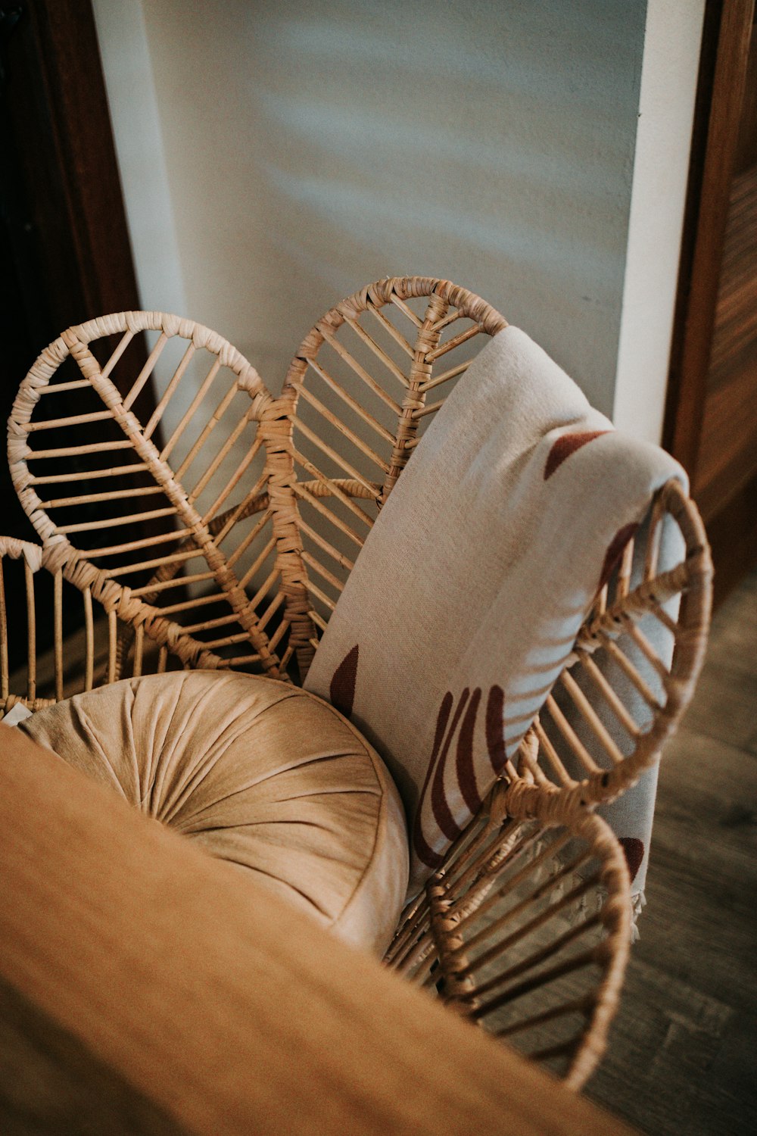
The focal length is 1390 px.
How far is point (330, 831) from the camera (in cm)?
119.0
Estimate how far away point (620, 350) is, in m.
1.514
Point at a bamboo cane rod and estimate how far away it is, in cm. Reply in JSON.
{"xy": [531, 922], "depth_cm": 106.5}
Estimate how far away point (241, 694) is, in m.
1.365
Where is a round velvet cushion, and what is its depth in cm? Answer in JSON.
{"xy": [250, 786], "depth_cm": 125.4}
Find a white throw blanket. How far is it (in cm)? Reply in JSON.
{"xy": [487, 586], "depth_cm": 120.4}
